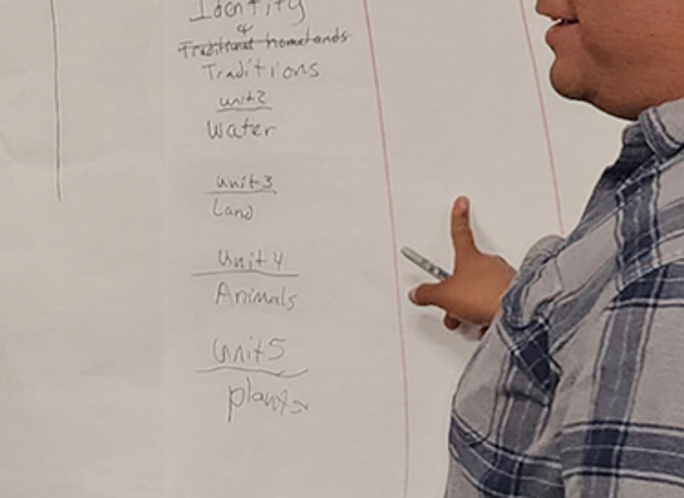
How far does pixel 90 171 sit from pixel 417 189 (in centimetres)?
36

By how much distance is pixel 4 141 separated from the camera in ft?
5.62

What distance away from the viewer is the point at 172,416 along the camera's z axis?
5.47 feet

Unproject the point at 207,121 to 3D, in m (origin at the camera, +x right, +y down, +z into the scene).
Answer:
(-0.14, -0.13, 1.64)

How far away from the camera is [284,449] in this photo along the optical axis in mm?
1636

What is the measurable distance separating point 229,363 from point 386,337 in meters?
0.17

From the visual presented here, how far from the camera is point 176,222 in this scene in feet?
5.43

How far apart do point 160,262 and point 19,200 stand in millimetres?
179

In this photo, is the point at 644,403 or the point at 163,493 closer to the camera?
the point at 644,403

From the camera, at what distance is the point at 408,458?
1.61 meters

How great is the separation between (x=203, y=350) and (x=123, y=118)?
0.86 ft

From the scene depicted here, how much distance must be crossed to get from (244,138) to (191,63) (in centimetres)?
10

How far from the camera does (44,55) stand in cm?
169

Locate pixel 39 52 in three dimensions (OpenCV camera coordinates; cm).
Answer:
(-33, -21, 169)

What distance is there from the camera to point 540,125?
156 cm

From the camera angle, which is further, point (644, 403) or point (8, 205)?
point (8, 205)

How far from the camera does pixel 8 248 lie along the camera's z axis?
1.72 metres

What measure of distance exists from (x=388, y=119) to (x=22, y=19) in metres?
0.43

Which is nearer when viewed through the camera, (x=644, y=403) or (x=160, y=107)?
(x=644, y=403)

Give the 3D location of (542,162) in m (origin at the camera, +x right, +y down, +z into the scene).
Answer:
(0.20, -0.09, 1.56)

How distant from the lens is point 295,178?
1.62 m
